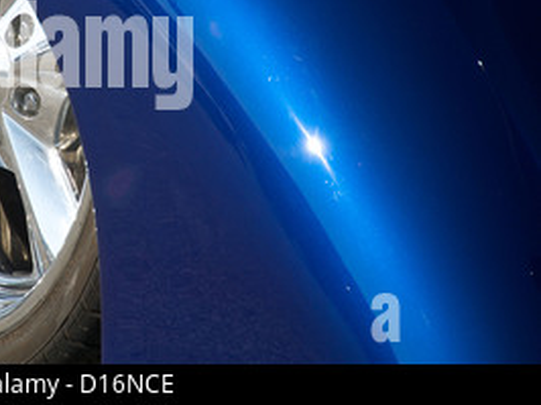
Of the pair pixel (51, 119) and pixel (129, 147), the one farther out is pixel (51, 119).
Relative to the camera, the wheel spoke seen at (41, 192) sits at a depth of 1.5 metres.
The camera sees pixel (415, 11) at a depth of 1.2 metres.
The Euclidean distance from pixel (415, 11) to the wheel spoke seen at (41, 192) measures 0.5 metres.
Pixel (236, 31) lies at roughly 1.2 metres from the camera.
